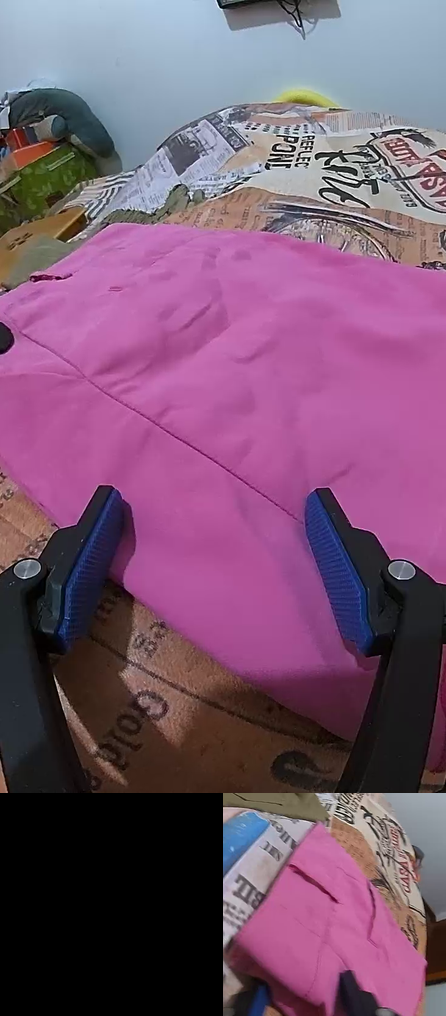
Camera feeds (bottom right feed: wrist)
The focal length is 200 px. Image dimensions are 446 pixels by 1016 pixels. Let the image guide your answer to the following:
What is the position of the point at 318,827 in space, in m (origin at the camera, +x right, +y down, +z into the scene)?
(-0.016, -0.087, 0.210)

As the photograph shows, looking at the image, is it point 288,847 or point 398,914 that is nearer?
point 288,847

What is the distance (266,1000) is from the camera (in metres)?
0.094

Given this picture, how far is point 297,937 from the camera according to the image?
0.364 ft

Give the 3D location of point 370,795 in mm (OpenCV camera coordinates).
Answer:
(133, -370, 587)

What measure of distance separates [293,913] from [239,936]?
40 millimetres

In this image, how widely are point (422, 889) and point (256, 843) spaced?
7.036 feet

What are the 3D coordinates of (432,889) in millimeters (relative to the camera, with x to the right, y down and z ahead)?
(1099, -184, 1997)

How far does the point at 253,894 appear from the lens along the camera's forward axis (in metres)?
0.130

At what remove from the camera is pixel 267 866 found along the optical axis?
0.514 feet

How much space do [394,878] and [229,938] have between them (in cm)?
42.3

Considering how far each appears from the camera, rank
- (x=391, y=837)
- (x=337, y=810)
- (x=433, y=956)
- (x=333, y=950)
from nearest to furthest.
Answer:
(x=333, y=950) < (x=337, y=810) < (x=391, y=837) < (x=433, y=956)

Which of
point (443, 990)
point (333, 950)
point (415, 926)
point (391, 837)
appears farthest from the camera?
point (443, 990)

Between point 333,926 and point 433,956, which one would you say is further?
point 433,956

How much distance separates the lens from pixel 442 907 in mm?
2176

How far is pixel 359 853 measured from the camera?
297mm

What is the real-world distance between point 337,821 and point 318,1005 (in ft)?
0.997

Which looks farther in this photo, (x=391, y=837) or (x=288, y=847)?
(x=391, y=837)

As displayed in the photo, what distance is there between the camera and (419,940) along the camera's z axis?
0.426 metres

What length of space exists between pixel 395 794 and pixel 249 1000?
159.0 cm

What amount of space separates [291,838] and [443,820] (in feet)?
5.322

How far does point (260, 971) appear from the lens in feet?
0.327

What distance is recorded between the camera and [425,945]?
0.468 metres
